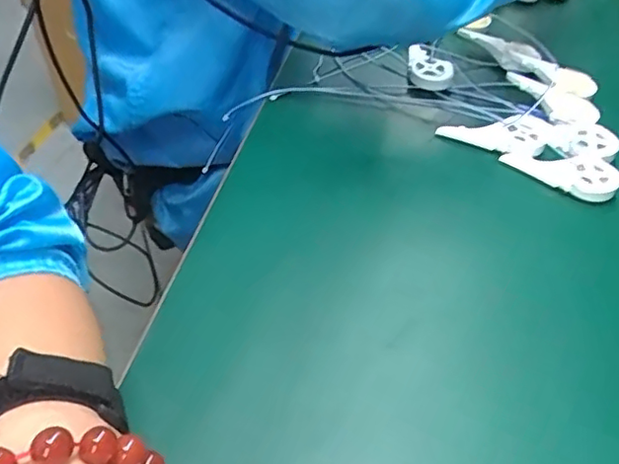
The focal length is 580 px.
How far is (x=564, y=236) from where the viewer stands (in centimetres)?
47.4

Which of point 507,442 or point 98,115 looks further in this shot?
point 98,115

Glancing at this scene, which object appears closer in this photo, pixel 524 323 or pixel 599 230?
pixel 599 230

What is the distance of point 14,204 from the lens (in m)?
0.309

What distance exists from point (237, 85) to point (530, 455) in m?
0.459

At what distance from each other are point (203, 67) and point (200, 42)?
2.7cm

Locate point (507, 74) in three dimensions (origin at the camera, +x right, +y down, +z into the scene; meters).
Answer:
(0.202, -0.160, 0.575)

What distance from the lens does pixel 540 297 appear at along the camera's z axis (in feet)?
1.619

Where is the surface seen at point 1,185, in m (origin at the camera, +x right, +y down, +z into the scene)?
(-0.158, -0.024, 0.309)

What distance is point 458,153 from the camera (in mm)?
519

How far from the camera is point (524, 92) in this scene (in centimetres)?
55.4

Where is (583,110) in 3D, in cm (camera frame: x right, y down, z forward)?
(26.1, -11.6, 53.2)

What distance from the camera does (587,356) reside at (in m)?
0.485

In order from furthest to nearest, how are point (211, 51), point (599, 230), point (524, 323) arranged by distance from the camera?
point (211, 51) > point (524, 323) > point (599, 230)

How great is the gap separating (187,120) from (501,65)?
0.353 metres

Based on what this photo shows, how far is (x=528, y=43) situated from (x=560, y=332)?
31.7cm

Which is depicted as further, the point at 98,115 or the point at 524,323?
the point at 98,115

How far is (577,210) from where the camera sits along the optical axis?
46.6 centimetres

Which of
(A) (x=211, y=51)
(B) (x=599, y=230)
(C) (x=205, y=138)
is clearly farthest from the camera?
(C) (x=205, y=138)

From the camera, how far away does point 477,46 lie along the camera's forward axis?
62.7 centimetres

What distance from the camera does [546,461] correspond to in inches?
19.13

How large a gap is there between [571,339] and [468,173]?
17.1 cm

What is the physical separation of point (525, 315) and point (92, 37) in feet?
1.770
